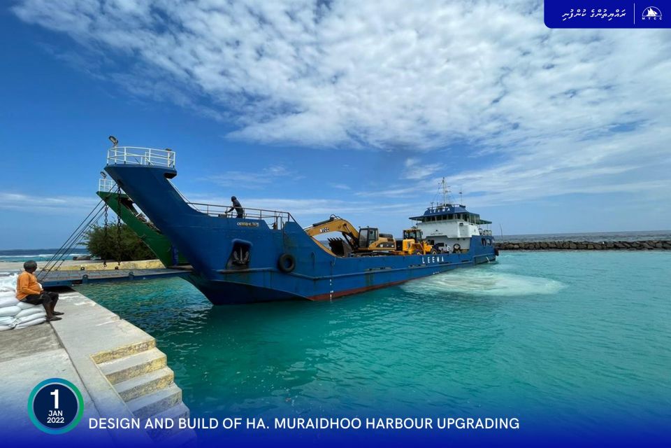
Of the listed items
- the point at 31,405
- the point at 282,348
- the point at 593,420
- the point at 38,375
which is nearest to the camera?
the point at 31,405

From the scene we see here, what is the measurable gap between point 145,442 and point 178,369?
4.34m

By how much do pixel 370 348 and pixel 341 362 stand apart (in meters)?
1.06

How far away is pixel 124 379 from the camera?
3.81 m

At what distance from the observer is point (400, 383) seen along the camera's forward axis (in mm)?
5500

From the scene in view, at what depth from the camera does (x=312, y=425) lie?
14.6 feet

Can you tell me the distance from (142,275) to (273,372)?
529cm

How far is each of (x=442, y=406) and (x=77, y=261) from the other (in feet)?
82.0

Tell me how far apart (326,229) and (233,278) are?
587 cm

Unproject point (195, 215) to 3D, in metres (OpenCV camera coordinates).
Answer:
(-4.38, -0.27, 9.13)

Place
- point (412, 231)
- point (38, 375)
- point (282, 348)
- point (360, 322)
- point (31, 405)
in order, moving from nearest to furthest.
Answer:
point (31, 405) < point (38, 375) < point (282, 348) < point (360, 322) < point (412, 231)

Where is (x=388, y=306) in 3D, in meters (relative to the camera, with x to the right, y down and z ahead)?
(2.14, 3.33, 11.83)

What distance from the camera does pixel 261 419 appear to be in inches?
177

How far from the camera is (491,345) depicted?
7.35 m

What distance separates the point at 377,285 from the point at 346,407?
10.6m

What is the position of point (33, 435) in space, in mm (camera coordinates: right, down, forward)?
(-2500, 1748, 2414)

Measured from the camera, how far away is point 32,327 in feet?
16.8

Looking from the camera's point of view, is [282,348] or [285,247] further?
[285,247]

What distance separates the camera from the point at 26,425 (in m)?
2.52

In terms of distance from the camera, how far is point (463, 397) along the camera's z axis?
16.6 feet

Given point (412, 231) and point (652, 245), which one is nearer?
point (412, 231)

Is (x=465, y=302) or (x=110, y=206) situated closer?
(x=110, y=206)

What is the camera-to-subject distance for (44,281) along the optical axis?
316 inches
